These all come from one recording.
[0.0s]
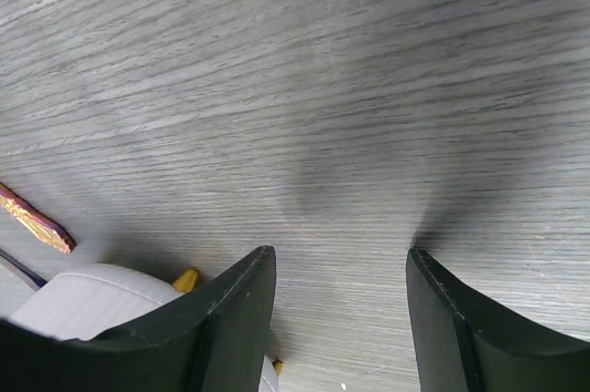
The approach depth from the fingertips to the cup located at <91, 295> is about 1 centimeter.
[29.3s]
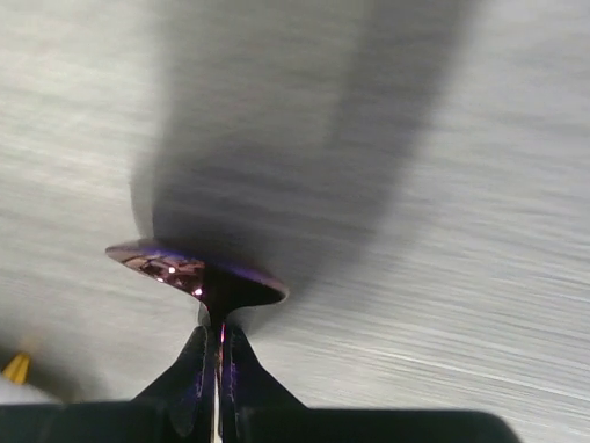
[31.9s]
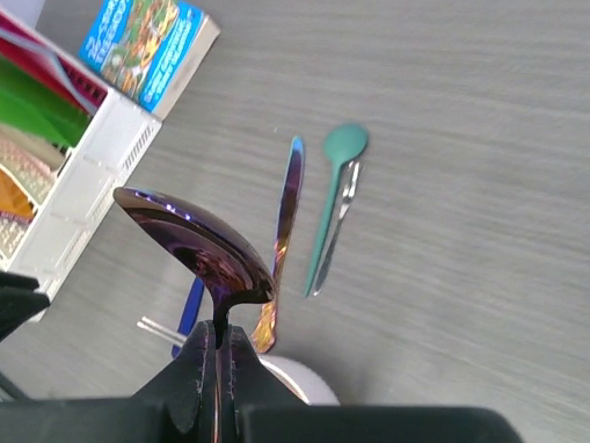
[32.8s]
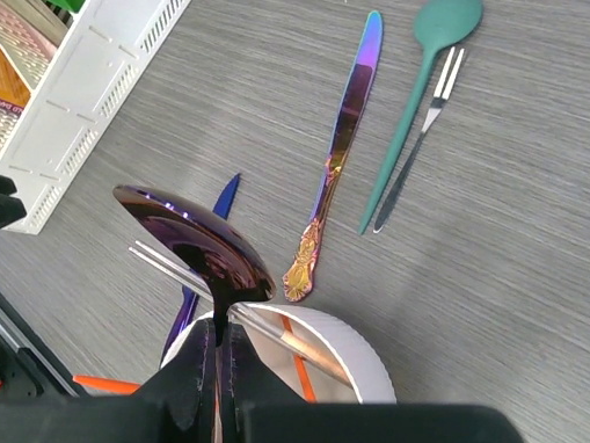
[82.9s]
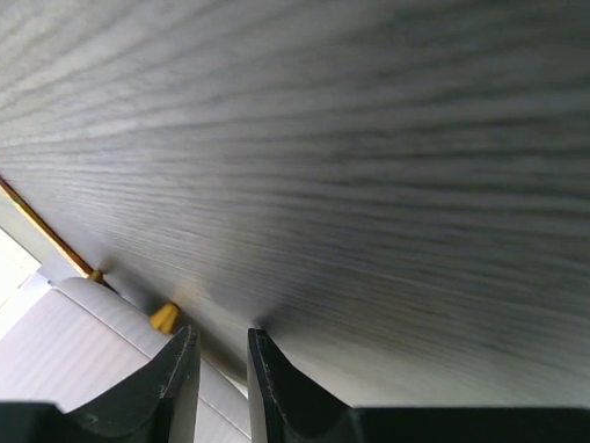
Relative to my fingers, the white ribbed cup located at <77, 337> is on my left.
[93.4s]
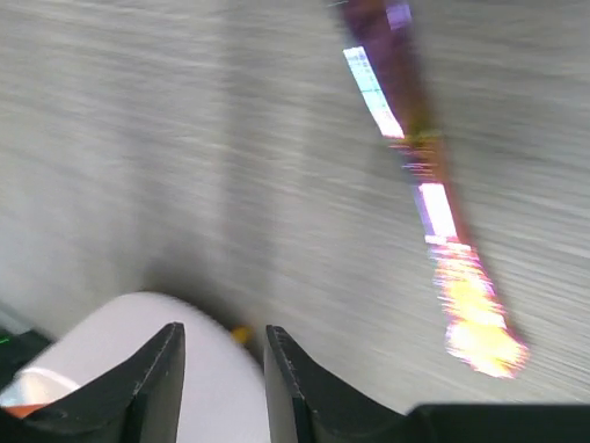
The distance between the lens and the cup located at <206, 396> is 24 centimeters.
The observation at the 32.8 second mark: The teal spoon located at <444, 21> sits 29 centimeters from the gripper's fingertips.
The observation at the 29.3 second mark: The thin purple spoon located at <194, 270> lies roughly 4 centimeters from the fingertips.
